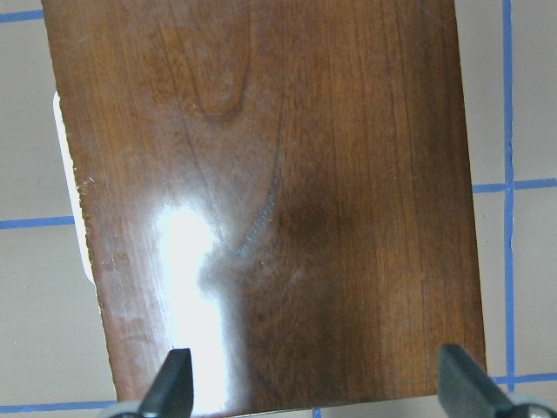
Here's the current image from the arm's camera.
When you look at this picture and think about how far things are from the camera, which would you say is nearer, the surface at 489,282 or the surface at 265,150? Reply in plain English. Measured from the camera, the closer of the surface at 489,282 and the surface at 265,150 is the surface at 265,150.
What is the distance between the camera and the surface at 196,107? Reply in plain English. The surface at 196,107 sits 260 mm from the camera.
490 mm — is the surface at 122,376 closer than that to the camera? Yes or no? yes
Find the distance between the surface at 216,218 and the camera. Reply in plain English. The surface at 216,218 is at a depth of 268 mm.
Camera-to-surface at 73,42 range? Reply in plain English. The distance between the lens and the surface at 73,42 is 257 mm.
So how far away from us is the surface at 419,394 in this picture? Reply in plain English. The surface at 419,394 has a depth from the camera of 279 mm.
